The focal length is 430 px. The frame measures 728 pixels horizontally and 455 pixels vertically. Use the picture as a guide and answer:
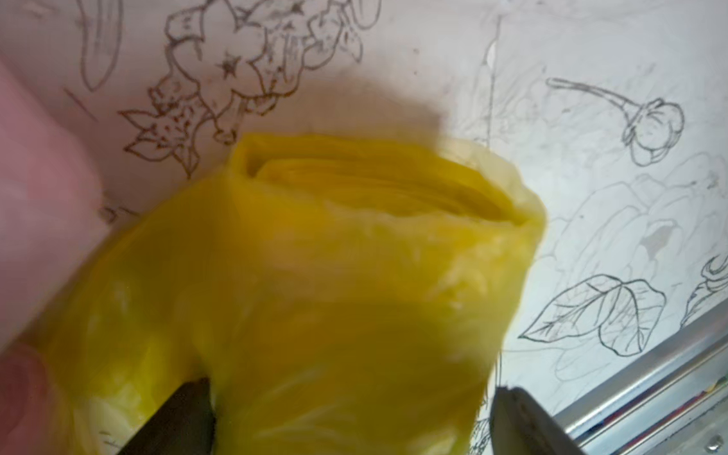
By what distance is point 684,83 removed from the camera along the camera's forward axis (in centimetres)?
12.1

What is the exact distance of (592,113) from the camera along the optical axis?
0.116 meters

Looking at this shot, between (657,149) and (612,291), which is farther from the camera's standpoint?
(612,291)

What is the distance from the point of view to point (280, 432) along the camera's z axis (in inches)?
3.17

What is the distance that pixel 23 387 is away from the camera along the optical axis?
84mm

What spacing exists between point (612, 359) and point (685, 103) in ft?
0.324

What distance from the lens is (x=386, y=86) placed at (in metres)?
0.094

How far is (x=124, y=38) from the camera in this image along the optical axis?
7.4 cm

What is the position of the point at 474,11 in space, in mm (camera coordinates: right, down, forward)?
(25, -45, 91)

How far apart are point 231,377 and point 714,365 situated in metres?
0.223

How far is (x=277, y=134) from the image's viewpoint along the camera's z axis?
0.092 meters

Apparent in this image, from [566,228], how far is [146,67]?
121 mm

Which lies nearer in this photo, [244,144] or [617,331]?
[244,144]

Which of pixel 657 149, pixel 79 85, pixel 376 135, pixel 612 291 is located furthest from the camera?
pixel 612 291

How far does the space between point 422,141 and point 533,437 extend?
2.38 inches

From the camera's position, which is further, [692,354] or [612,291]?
[692,354]

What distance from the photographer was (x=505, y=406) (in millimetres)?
96

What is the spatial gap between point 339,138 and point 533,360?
113mm

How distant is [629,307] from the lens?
16.7 centimetres

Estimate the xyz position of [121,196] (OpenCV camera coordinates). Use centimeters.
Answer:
(-5.0, -0.7, 8.9)

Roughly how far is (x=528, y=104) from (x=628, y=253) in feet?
0.243

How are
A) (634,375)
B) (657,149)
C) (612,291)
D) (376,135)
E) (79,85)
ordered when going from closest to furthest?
(79,85)
(376,135)
(657,149)
(612,291)
(634,375)

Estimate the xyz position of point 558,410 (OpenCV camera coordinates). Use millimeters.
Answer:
(78, 67, 186)
